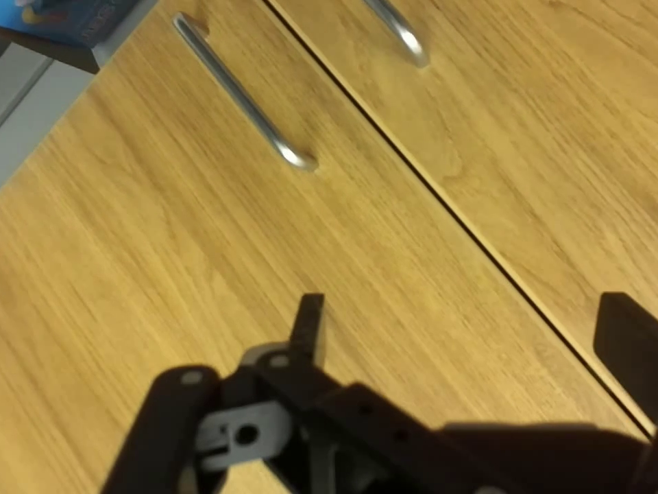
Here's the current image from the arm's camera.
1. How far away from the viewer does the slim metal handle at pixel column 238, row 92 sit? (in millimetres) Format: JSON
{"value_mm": 251}
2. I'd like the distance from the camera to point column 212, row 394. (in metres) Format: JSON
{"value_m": 0.107}
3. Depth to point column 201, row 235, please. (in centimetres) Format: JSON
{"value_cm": 29.5}
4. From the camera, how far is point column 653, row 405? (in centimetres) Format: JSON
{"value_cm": 12.5}
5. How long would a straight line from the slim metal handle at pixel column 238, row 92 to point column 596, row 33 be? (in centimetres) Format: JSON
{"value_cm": 16.8}
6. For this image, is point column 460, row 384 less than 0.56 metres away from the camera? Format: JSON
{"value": true}
